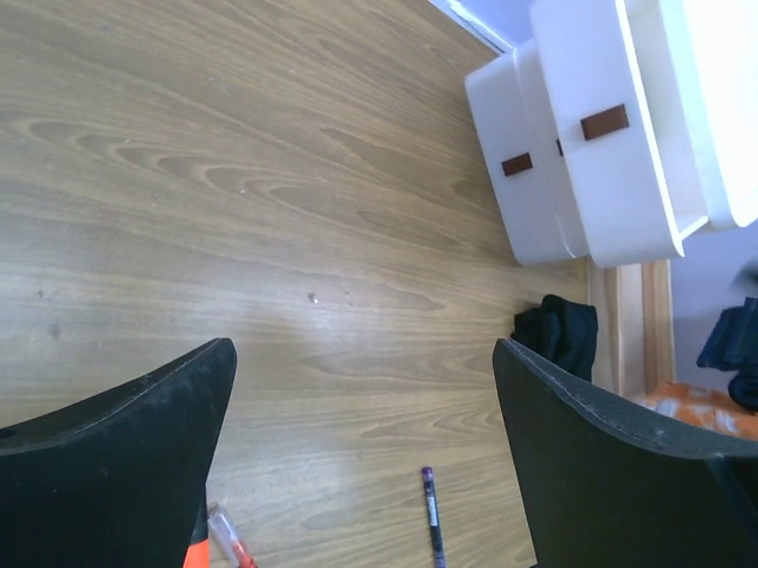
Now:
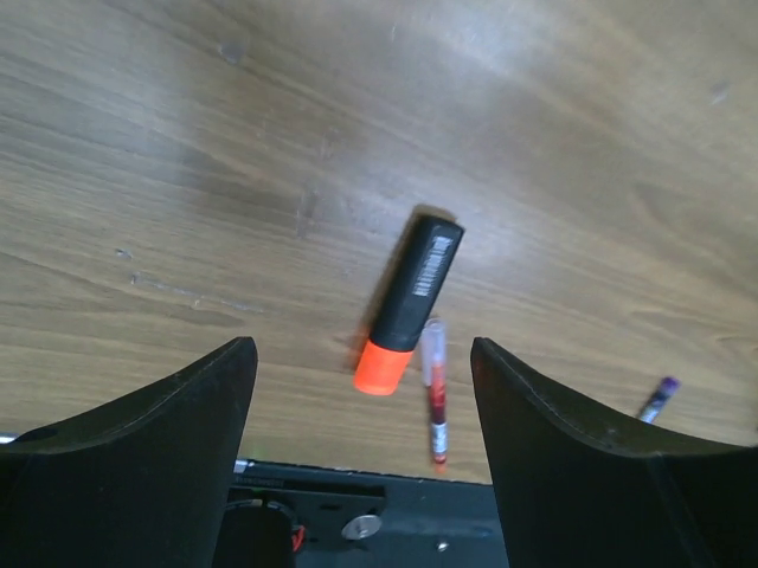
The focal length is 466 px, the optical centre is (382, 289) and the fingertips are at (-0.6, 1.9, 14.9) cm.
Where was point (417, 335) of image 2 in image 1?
[204, 524]
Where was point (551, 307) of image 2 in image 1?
[301, 458]
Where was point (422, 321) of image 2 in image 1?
[204, 513]
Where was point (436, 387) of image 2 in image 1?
[245, 564]
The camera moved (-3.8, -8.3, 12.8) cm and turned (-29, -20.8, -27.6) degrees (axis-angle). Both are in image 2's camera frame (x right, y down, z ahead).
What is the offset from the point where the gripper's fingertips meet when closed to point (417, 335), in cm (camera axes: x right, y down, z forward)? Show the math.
In image 1: (204, 524)
Lens distortion: small
Corrected for the turn = (204, 524) rotated by (29, 20.8, 27.6) degrees = (363, 216)
Disparity in y = 216 − 335 = -119 px
Pixels from centre = 216 − 289 = -73 px
Depth = (focal length × move down − pixels from centre × move ahead) / disparity = (466 × (-8.3) − (-73) × 12.8) / (-119) = (-3867.8 − (-934.4)) / (-119) = -2933.4 / (-119) = 24.7 cm
Right of the camera = (x − centre x) × depth / focal length = (417 − 382) × 24.7 / 466 = 1.9 cm
Down from the camera = (y − centre y) × depth / focal length = (335 − 289) × 24.7 / 466 = 2.4 cm
From the fingertips = (right, down, depth) − fingertips = (1.9, 2.4, 24.7) − (-0.6, 1.9, 14.9) = (2.5, 0.5, 9.8) cm
If I closed now, would that point be between the fingertips? no
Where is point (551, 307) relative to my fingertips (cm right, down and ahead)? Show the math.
In image 1: (301, 458)
Lens distortion: small
Corrected for the turn = (301, 458) rotated by (29, 20.8, 27.6) degrees = (459, 207)
Disparity in y = 207 − 307 = -100 px
Pixels from centre = 207 − 289 = -82 px
Depth = (focal length × move down − pixels from centre × move ahead) / disparity = (466 × (-8.3) − (-82) × 12.8) / (-100) = (-3867.8 − (-1049.6)) / (-100) = -2818.2 / (-100) = 28.2 cm
Right of the camera = (x − centre x) × depth / focal length = (551 − 382) × 28.2 / 466 = 10.2 cm
Down from the camera = (y − centre y) × depth / focal length = (307 − 289) × 28.2 / 466 = 1.1 cm
From the fingertips = (right, down, depth) − fingertips = (10.2, 1.1, 28.2) − (-0.6, 1.9, 14.9) = (10.8, -0.8, 13.3) cm
If I closed now, would that point be between the fingertips? no
